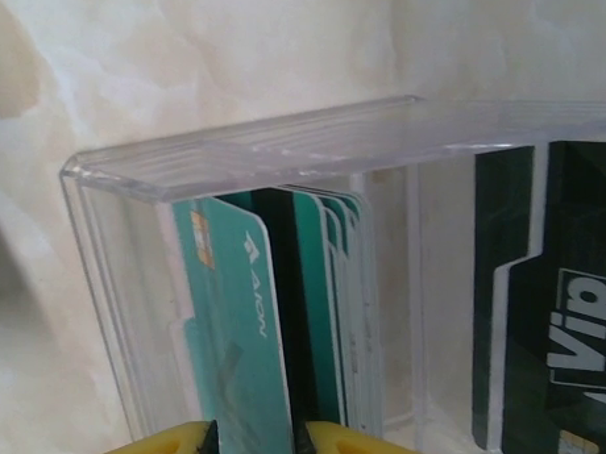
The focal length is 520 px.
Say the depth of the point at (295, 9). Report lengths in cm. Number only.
13.0
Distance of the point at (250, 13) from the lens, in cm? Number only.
12.6
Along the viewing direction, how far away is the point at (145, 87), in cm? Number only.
12.1
